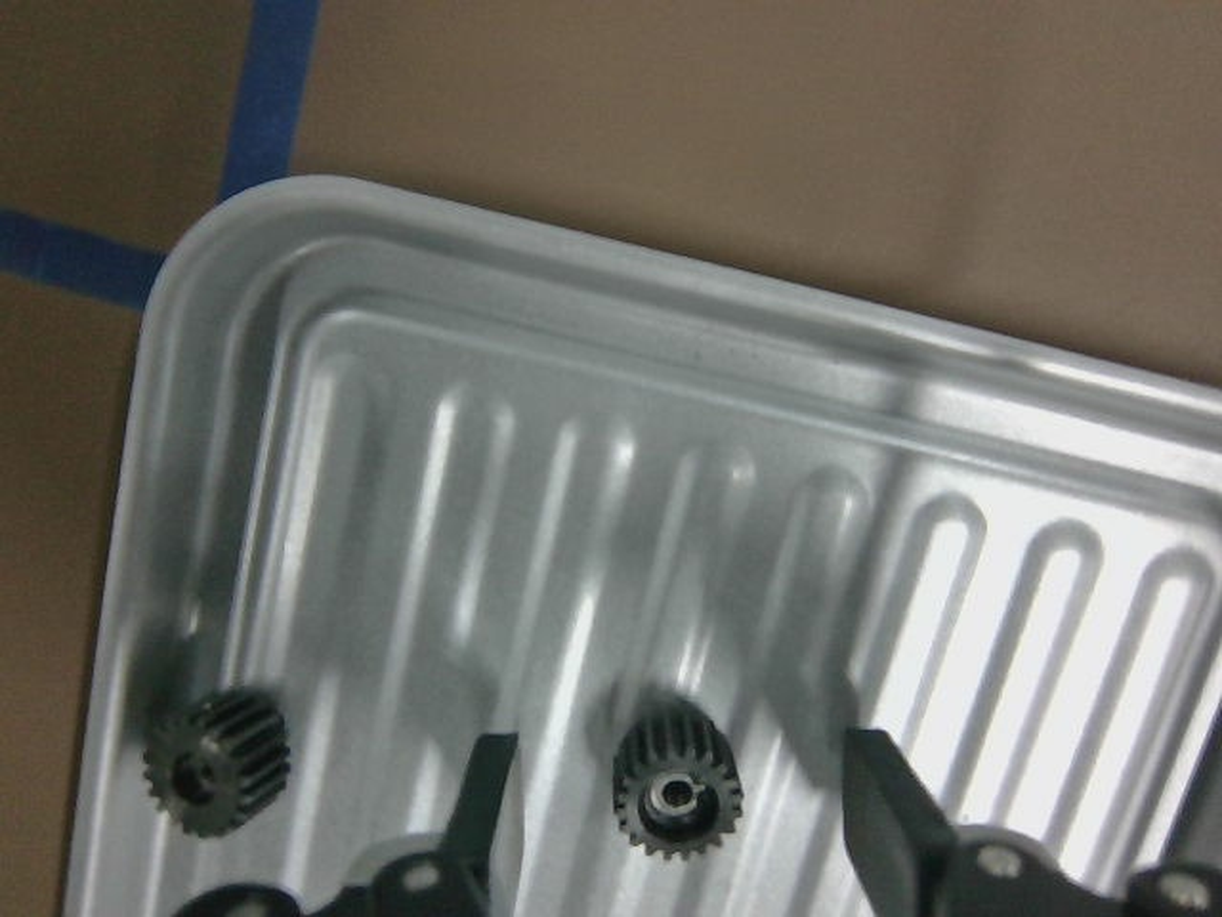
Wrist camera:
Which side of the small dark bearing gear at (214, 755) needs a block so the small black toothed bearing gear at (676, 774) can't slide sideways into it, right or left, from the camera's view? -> right
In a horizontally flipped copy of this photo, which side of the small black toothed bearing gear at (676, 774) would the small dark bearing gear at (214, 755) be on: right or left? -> right
